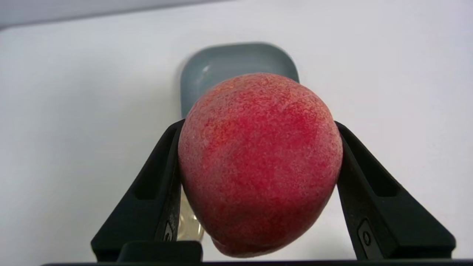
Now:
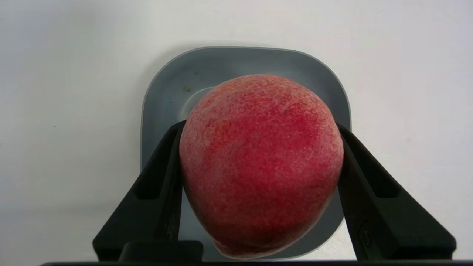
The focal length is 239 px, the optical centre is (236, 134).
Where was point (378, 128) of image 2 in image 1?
[325, 85]
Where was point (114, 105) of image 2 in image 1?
[162, 88]
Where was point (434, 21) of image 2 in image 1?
[352, 18]
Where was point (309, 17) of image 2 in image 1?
[272, 26]
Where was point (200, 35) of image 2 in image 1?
[208, 44]
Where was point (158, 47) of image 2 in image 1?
[185, 53]
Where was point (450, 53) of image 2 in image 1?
[366, 35]
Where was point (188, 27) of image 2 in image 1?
[201, 40]
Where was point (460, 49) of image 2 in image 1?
[372, 33]
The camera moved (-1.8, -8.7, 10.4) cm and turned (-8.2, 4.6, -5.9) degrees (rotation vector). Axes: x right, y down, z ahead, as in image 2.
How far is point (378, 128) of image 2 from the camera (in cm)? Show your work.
Match in image 1: (325, 85)
Lens distortion: small
Corrected for the turn = (325, 85) rotated by (8.2, -4.6, 5.9) degrees = (313, 59)
Shift in y = 59 − 128 = -69 px
Pixels from centre = 59 − 134 = -75 px
Depth = (focal length × move down − pixels from centre × move ahead) ÷ shift = (239 × (-8.7) − (-75) × 10.4) ÷ (-69) = (-2079.3 − (-780)) ÷ (-69) = -1299.3 ÷ (-69) = 18.8 cm
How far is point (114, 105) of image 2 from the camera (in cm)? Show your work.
Match in image 1: (162, 88)
Lens distortion: small
Corrected for the turn = (162, 88) rotated by (8.2, -4.6, 5.9) degrees = (144, 40)
Shift in y = 40 − 105 = -65 px
Pixels from centre = 40 − 134 = -94 px
Depth = (focal length × move down − pixels from centre × move ahead) ÷ shift = (239 × (-8.7) − (-94) × 10.4) ÷ (-65) = (-2079.3 − (-977.6)) ÷ (-65) = -1101.7 ÷ (-65) = 16.9 cm
